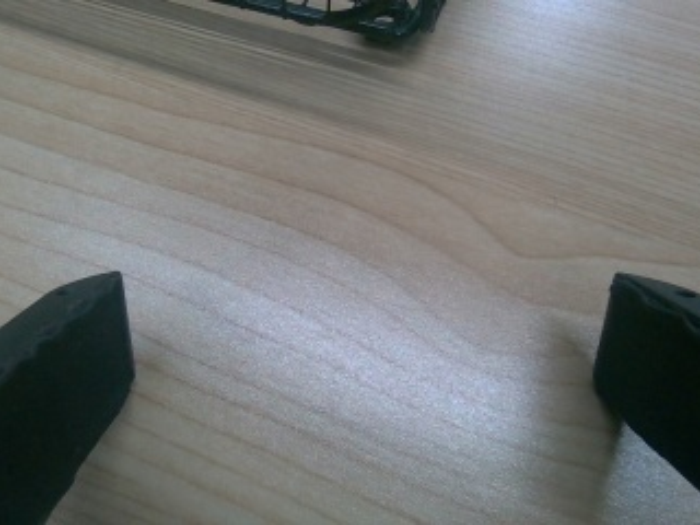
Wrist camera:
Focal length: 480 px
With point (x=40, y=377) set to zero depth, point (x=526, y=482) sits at 3 cm.
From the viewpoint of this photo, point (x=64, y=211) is 11 cm away.
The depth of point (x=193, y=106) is 13 cm.
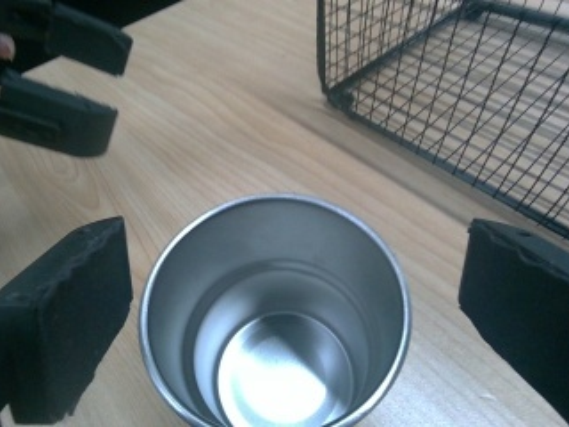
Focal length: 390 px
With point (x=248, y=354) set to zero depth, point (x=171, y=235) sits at 7 cm.
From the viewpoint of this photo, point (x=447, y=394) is 17 cm away.
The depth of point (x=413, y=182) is 25 cm.
